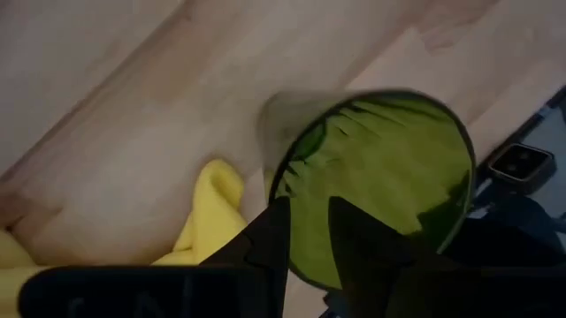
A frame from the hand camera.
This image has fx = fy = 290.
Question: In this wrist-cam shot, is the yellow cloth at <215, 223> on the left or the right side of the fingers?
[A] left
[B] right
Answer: A

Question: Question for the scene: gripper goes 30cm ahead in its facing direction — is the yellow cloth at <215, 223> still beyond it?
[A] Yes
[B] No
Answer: B

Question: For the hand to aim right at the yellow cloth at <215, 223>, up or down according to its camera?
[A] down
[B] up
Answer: A

